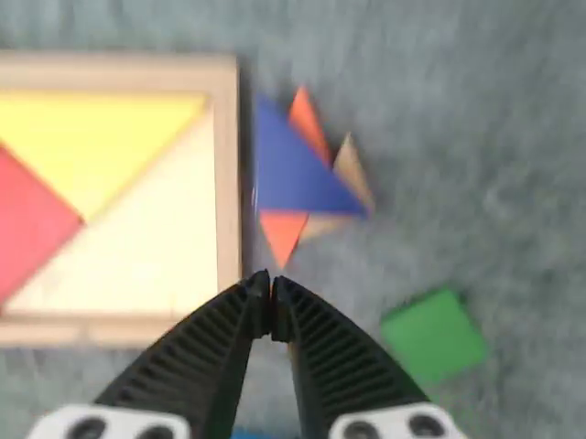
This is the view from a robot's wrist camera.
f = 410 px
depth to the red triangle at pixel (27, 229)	17.2 cm
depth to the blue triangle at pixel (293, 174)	16.6 cm
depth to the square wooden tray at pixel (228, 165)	17.3 cm
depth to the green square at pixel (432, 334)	18.3 cm
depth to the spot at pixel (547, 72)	17.0 cm
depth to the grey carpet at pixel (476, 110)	17.3 cm
